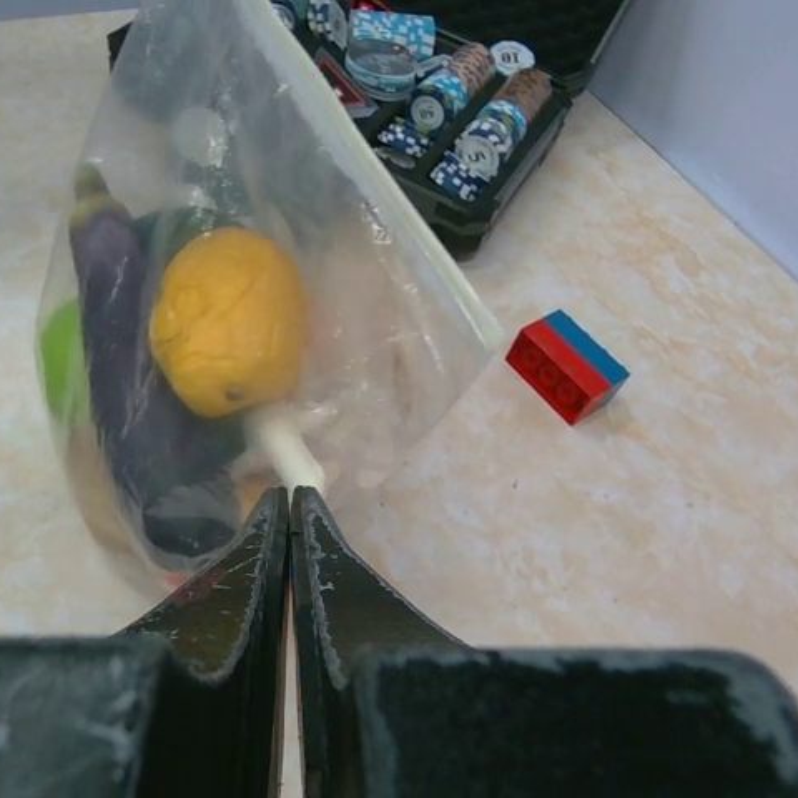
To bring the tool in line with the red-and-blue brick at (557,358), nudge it right.
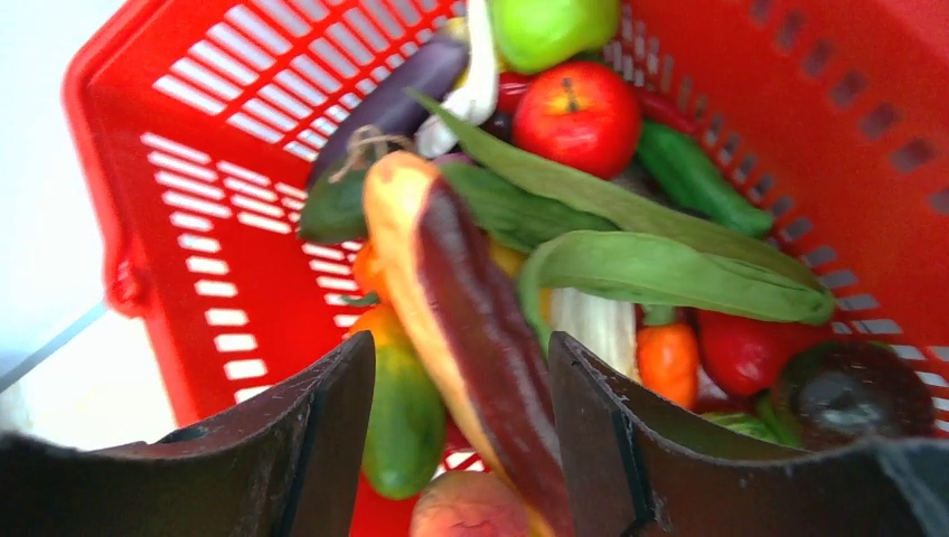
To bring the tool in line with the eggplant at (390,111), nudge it left.
